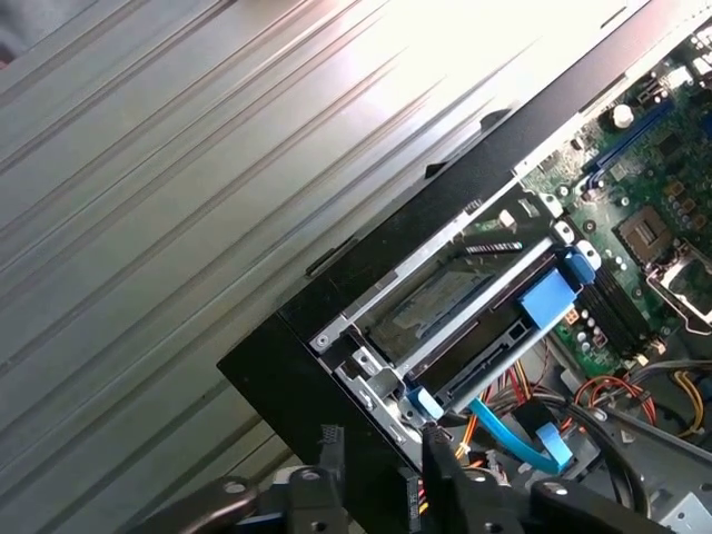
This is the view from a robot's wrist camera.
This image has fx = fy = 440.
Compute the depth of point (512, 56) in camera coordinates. 15.1 in
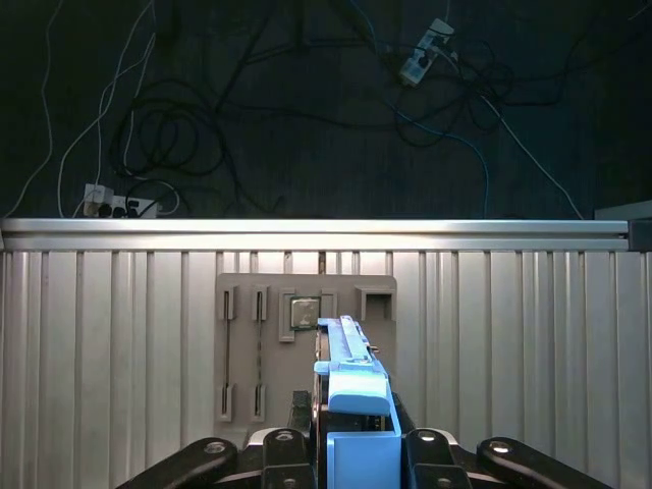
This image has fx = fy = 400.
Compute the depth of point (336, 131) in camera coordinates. 50.4 in
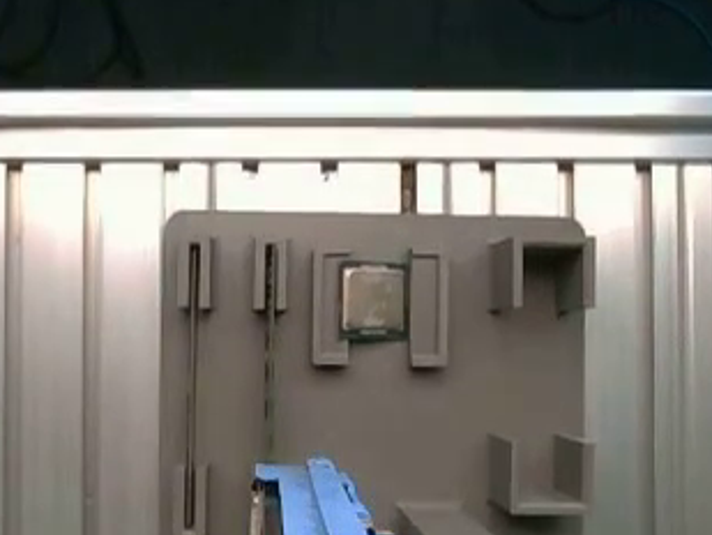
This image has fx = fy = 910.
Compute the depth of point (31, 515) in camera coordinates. 17.1 in
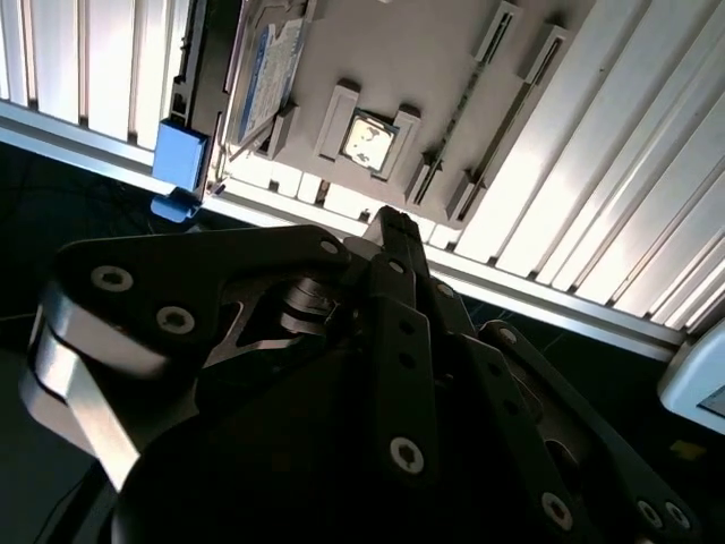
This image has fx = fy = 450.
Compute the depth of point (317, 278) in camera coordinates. 4.4 in
